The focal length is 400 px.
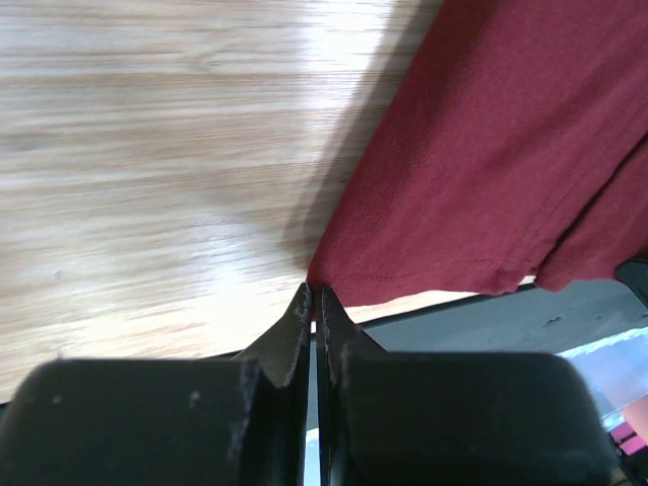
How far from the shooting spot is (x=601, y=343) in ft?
1.233

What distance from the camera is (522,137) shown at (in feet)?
0.496

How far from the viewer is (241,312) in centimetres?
16.8

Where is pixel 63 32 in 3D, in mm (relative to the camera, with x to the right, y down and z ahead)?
(-56, -45, 84)

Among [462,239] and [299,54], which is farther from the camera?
[462,239]

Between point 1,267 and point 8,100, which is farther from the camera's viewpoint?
point 1,267

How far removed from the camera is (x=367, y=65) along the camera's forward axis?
112 mm

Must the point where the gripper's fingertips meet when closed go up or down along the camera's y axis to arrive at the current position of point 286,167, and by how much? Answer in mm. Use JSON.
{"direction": "up", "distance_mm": 43}

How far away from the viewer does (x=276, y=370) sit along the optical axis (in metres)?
0.074

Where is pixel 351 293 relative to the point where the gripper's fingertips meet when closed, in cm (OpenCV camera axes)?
(1.5, 0.3, 2.6)

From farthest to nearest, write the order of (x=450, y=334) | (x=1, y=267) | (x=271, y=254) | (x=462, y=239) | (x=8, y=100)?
(x=450, y=334)
(x=462, y=239)
(x=271, y=254)
(x=1, y=267)
(x=8, y=100)

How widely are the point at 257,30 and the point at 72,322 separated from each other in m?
0.117

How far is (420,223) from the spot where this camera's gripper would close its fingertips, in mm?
52

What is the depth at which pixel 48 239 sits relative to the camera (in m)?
0.116

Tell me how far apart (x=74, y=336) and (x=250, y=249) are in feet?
0.239

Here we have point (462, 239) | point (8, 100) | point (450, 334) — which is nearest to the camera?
point (8, 100)

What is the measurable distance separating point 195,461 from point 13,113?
10.0 cm

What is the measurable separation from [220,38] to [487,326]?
234 mm

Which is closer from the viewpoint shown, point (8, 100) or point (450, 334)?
point (8, 100)

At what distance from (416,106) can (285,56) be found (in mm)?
45

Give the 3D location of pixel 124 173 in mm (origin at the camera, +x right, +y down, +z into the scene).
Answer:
(-56, -20, 110)

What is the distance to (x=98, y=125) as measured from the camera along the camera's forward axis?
3.91 inches

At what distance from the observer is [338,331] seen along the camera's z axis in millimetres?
99

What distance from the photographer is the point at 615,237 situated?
0.732 ft

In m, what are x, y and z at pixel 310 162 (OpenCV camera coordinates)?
(-0.005, -0.027, 0.128)

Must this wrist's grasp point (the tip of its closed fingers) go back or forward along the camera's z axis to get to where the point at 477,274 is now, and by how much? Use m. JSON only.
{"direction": "forward", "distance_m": 0.062}
